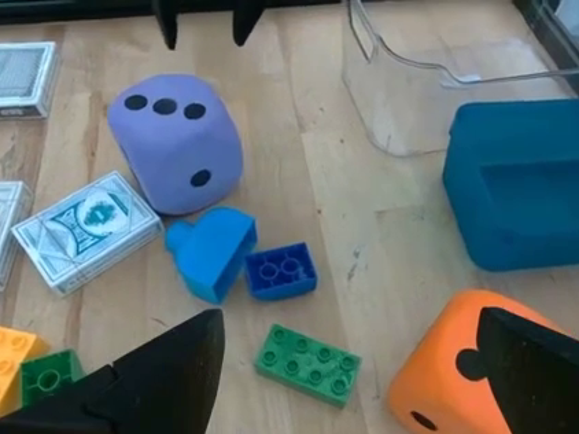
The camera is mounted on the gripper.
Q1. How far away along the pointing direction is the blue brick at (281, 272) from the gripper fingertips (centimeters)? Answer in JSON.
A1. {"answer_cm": 19.7}

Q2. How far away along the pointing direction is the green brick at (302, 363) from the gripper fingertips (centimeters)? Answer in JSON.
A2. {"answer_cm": 14.7}

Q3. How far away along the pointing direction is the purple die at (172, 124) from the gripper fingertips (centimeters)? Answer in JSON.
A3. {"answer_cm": 22.8}

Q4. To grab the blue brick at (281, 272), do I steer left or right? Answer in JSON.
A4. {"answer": "left"}

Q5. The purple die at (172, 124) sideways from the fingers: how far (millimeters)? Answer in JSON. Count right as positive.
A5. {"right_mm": -107}

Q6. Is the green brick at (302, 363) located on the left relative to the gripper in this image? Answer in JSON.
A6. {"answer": true}

